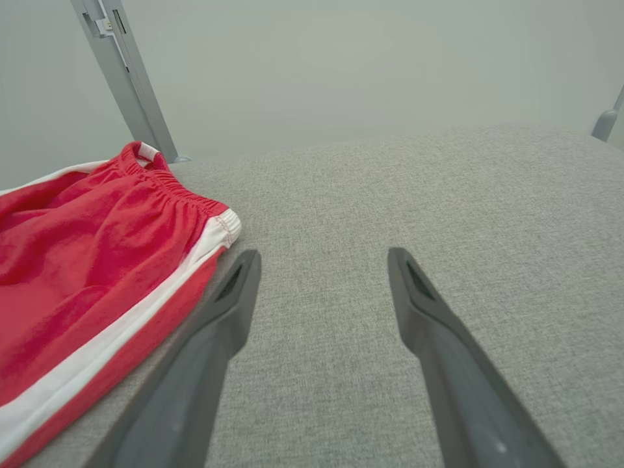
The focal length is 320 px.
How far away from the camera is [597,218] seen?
0.746 ft

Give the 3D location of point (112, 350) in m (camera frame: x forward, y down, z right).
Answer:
(0.153, 0.057, -0.097)

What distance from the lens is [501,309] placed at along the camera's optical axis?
17.6cm

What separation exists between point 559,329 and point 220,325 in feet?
0.58

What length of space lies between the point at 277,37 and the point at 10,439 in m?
0.59

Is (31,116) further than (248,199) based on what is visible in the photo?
Yes

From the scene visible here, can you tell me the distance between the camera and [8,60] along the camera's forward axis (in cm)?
52.3

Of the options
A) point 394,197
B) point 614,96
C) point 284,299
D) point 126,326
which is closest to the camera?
point 126,326

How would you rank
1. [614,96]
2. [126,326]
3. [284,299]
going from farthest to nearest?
[614,96] > [284,299] > [126,326]

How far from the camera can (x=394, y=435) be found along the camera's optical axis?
136 millimetres

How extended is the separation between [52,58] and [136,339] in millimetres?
625

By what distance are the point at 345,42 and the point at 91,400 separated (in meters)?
0.60

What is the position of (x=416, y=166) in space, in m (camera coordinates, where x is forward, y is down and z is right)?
(0.302, -0.063, 0.099)

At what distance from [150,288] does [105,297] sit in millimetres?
22

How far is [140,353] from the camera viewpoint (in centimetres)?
16.2

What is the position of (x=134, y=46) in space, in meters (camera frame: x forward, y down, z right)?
(0.532, -0.318, -0.301)

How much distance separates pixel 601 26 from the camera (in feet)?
1.86

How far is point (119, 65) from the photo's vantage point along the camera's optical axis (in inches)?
21.61

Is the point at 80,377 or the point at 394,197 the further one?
the point at 394,197

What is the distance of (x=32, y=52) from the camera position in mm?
520

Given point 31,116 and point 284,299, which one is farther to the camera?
point 31,116

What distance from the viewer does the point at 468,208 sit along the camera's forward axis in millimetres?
245

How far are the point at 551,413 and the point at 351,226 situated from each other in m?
0.15
